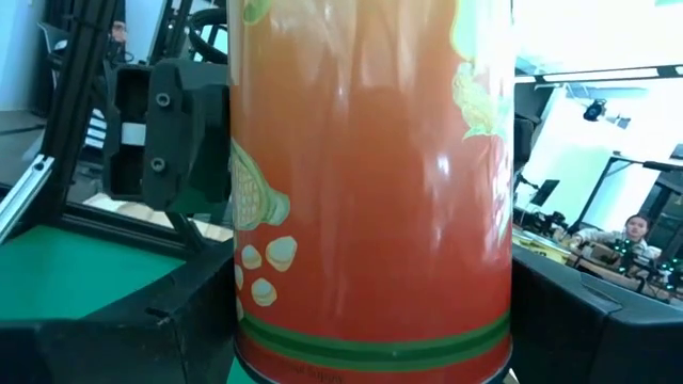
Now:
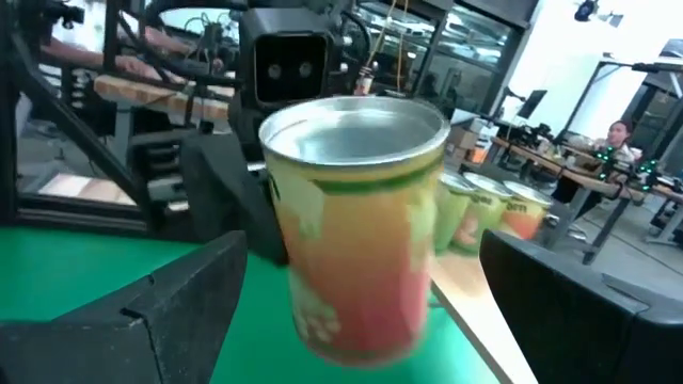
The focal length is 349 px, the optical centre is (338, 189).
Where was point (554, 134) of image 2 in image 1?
[569, 224]
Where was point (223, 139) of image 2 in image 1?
moved
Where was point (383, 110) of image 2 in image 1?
moved
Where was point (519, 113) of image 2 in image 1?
[532, 200]
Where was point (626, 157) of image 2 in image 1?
[646, 252]
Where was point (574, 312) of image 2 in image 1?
on the gripper
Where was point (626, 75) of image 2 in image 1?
[639, 171]
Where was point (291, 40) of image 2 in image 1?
moved
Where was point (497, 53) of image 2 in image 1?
hidden
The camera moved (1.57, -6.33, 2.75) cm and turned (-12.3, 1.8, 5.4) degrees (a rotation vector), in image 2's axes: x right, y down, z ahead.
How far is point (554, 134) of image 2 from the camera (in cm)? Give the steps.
Match in image 1: (569, 224)
Lens distortion: small
With the camera's turn undone = (569, 224) rotated by (12.3, -1.8, -5.4) degrees = (554, 128)
Parallax in y = 128 - 134 = -6 px, too small to triangulate
Depth by eye ≈ 343.7 cm
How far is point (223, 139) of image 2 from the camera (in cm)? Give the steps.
Match in image 1: it moved, so can't triangulate
Depth by eye ≈ 17.5 cm
